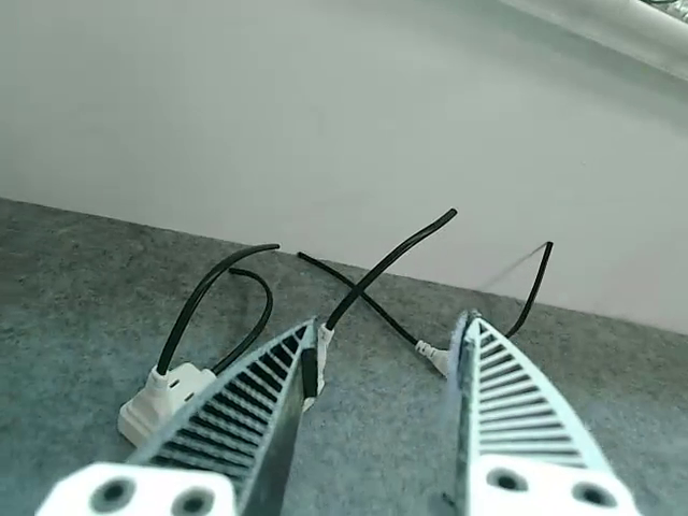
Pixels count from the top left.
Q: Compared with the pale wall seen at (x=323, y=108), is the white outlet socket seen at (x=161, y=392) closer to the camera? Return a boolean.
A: true
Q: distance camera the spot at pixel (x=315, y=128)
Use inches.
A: The spot at pixel (x=315, y=128) sits 13.8 in from the camera.
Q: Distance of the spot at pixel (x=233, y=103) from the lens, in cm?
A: From where the picture was taken, the spot at pixel (x=233, y=103) is about 33.4 cm away.
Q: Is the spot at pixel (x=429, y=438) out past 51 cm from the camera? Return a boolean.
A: false
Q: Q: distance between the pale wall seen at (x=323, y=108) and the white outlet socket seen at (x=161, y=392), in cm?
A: The segment joining the pale wall seen at (x=323, y=108) and the white outlet socket seen at (x=161, y=392) has a length of 21.3 cm.
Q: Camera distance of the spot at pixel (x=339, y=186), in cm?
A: Looking through the camera, the spot at pixel (x=339, y=186) is about 38.6 cm away.
